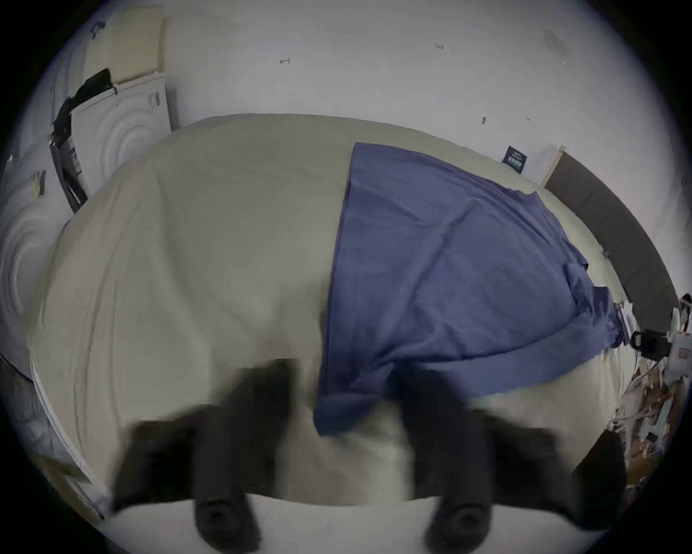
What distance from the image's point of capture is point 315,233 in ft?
0.594

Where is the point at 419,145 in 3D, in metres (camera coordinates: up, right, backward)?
(0.390, 0.215, -0.496)

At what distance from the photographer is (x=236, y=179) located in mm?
229

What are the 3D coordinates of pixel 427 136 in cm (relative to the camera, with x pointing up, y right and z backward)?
(58.5, 33.4, -67.6)

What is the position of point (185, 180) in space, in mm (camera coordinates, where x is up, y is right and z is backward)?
(148, -246, -225)

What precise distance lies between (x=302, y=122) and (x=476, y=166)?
0.569 metres

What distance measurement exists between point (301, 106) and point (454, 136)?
2.447 ft

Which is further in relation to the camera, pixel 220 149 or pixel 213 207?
pixel 220 149

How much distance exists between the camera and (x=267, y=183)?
22.6 cm

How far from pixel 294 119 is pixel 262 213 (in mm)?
630

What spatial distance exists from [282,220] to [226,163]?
0.202m

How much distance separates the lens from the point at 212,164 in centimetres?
26.2

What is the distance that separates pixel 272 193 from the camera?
21.1cm

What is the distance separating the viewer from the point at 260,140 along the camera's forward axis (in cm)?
35.2

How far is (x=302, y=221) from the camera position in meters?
0.188

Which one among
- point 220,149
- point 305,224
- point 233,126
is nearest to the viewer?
point 305,224

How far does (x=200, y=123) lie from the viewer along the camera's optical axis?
58.7cm

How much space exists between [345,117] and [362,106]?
3.86 inches

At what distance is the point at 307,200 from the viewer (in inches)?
8.21

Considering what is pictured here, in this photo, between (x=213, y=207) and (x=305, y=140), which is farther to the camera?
(x=305, y=140)

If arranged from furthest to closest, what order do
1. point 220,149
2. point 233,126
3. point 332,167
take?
point 233,126 → point 220,149 → point 332,167

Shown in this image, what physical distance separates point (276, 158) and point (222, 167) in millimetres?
89
